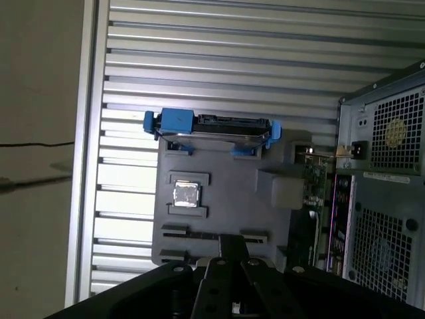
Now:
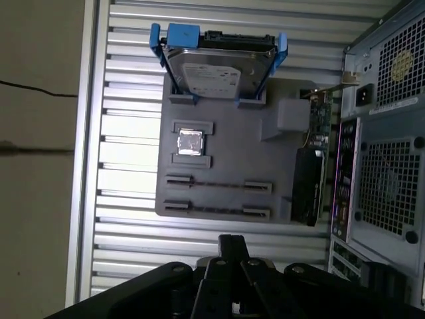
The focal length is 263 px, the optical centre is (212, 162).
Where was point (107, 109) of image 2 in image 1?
[103, 158]
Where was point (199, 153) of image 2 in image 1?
[195, 205]
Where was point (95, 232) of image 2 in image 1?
[92, 280]
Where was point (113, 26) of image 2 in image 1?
[109, 74]
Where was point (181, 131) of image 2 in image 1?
[177, 184]
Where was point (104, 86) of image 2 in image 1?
[100, 136]
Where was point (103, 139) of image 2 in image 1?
[100, 188]
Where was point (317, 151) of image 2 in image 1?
[311, 212]
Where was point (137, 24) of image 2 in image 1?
[133, 74]
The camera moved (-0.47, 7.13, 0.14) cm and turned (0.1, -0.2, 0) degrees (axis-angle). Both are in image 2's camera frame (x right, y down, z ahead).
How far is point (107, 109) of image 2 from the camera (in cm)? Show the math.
Same point in image 1: (103, 158)
Lens distortion: small
Without the rotation = (103, 158) rotated by (-0.1, 0.2, 0) degrees = (104, 158)
Shift in y = 158 − 109 = 49 px
Pixels from centre = 158 − 162 = -4 px
Depth = (focal length × move down − pixels from centre × move ahead) ÷ shift = (263 × 7.13 − (-4) × 0.14) ÷ 49 = (1875.19 − (-0.56)) ÷ 49 = 1875.75 ÷ 49 = 38.3 cm
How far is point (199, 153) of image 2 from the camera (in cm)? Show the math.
Same point in image 1: (195, 205)
Lens distortion: small
Without the rotation = (195, 205) rotated by (-0.1, 0.2, 0) degrees = (196, 205)
Shift in y = 205 − 153 = 52 px
Pixels from centre = 205 − 162 = 43 px
Depth = (focal length × move down − pixels from centre × move ahead) ÷ shift = (263 × 7.13 − 43 × 0.14) ÷ 52 = (1875.19 − 6.02) ÷ 52 = 1869.17 ÷ 52 = 35.9 cm
